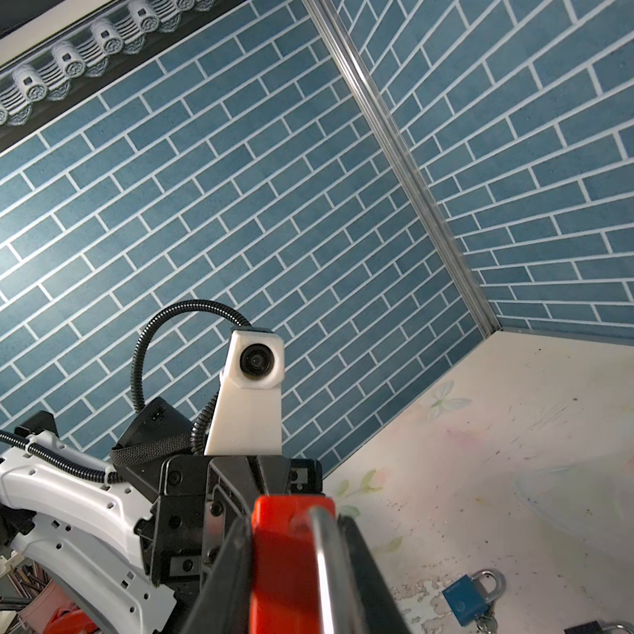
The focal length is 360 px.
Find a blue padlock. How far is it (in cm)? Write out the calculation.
Pixel: (466, 595)
Edges: (451, 608), (504, 577)
Size in the image = √((504 − 451)² + (608 − 577)²) = 61 px
Real size ≈ 6.9 cm
Depth = focal length × real size / size in the image = 360 × 6.9 / 61 = 40.7 cm
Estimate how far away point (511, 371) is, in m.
0.669
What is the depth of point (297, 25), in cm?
72.6
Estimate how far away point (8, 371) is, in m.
0.668
